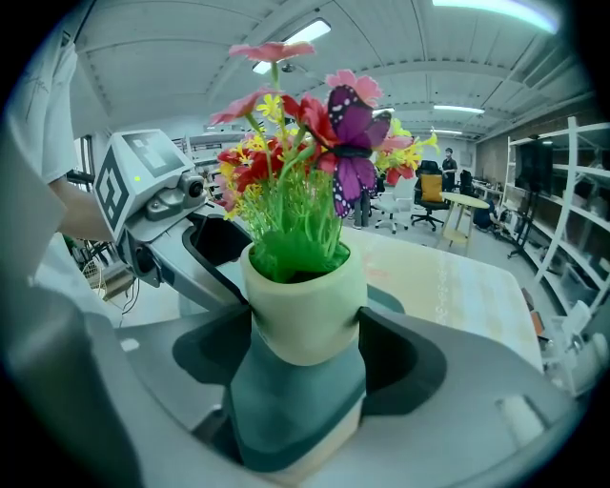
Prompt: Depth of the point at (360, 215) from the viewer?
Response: 2.203 metres

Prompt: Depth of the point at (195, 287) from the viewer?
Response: 0.091 metres

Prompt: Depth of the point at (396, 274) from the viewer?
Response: 0.231 metres

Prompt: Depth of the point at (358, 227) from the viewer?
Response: 2.267 metres

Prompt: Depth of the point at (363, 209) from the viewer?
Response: 2.225 metres

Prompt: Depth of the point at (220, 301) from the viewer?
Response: 0.096 metres

